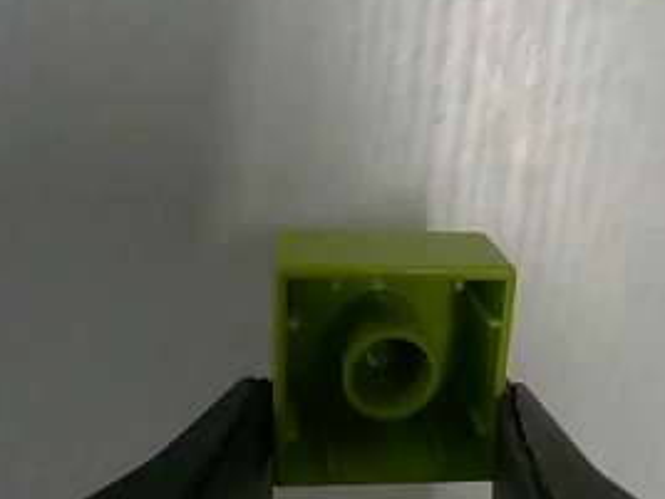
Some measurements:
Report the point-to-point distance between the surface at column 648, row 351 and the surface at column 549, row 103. approximately 50 millimetres
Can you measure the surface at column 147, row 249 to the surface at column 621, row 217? approximately 84 millimetres
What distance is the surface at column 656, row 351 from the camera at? approximately 177 millimetres
